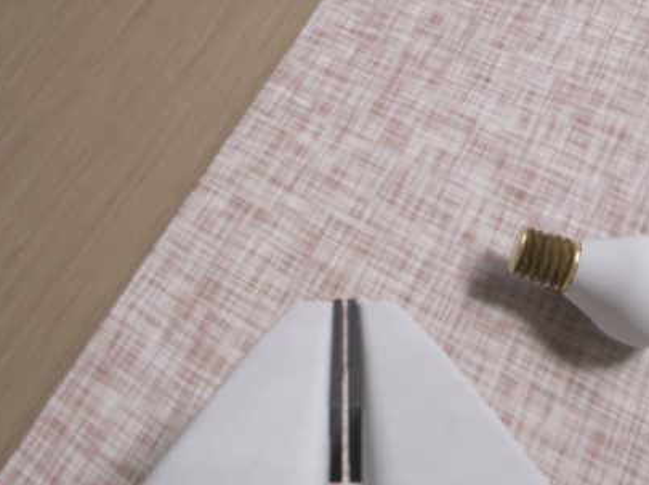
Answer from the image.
The bulb @ (617, 282): still ahead of the fingertips after they advance 3 cm in the direction they face?
Yes
Determine how far the end effector tips are from pixel (568, 135). Roughly is fine. Tell me briefly.
Pixel (568, 135) is located 13 cm from the end effector's fingertips.
what in-plane offset gets the end effector aligned with pixel (433, 180) in the wrist cam view
Roughly is fine. Use a full sentence.
Relative to where the gripper currently aims, pixel (433, 180) lies 3 cm to the right and 1 cm up.
Does the extended centerline of the gripper come within 4.1 cm of the bulb @ (617, 282)?
No
Determine the axial distance between the fingertips and pixel (433, 180). Roughly is fine. Use a full sentence.
Ignoring sideways offset, pixel (433, 180) is ahead of the fingertips along the tool axis by 9 cm.
